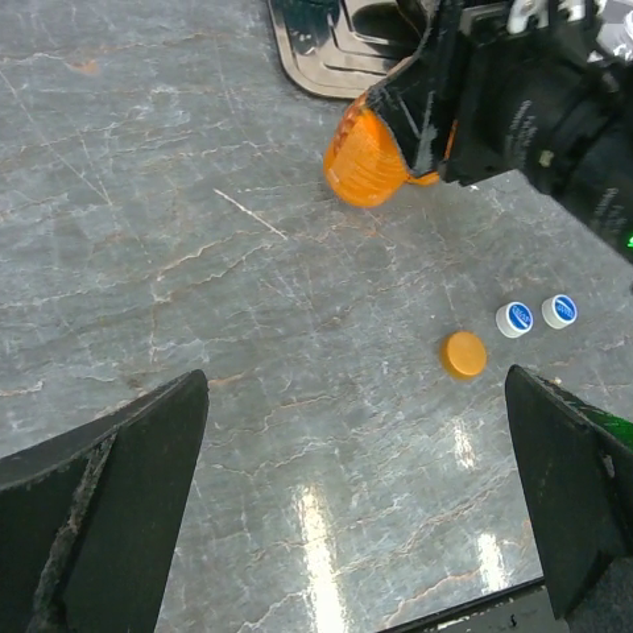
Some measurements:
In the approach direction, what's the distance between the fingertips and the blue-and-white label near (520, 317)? around 21.3 cm
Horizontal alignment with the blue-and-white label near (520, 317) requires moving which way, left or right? right
